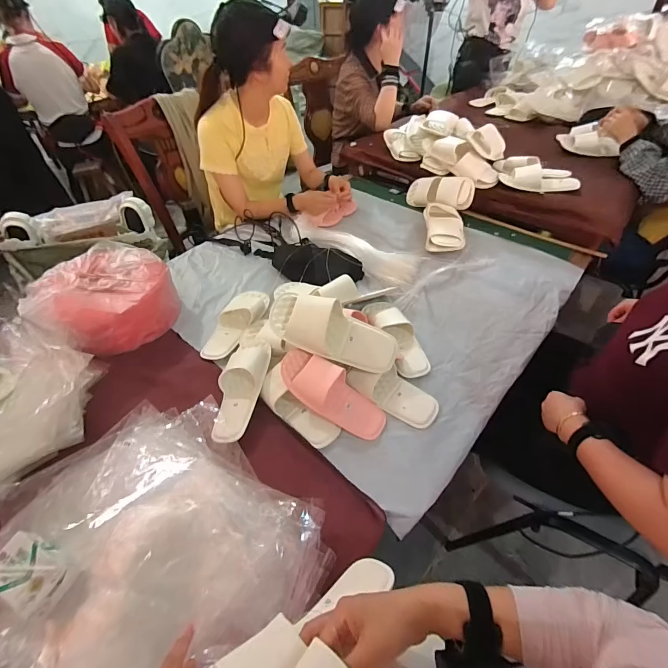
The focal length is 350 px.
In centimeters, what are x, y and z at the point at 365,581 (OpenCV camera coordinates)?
(4.1, 32.4, 45.7)

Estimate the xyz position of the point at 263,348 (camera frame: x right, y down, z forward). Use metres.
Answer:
(-0.149, 0.031, 0.746)

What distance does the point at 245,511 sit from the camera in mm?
541

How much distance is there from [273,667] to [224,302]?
2.426 feet

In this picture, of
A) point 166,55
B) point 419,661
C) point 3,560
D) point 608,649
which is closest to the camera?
point 608,649

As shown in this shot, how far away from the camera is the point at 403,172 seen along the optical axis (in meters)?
1.238

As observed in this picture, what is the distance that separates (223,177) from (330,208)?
35.4 cm

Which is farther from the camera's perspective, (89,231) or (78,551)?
(89,231)

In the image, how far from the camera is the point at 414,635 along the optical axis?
1.107 feet

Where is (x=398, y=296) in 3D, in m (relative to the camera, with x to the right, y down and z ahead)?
(0.165, -0.096, 0.902)

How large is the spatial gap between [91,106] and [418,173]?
1.875m

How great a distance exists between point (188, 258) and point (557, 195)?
3.518 feet

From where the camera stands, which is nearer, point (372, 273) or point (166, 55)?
point (372, 273)

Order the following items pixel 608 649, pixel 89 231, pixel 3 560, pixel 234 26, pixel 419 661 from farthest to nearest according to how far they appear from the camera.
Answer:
pixel 89 231 > pixel 234 26 > pixel 3 560 > pixel 419 661 > pixel 608 649

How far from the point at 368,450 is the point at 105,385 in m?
0.549

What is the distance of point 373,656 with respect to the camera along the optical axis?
1.055ft

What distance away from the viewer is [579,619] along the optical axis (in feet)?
1.049

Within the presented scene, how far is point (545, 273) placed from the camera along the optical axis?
0.931m

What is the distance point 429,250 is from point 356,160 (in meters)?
0.576

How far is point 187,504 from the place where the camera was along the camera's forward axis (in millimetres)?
546

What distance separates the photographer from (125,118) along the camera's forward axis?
3.838ft

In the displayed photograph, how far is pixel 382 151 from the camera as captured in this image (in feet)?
4.236
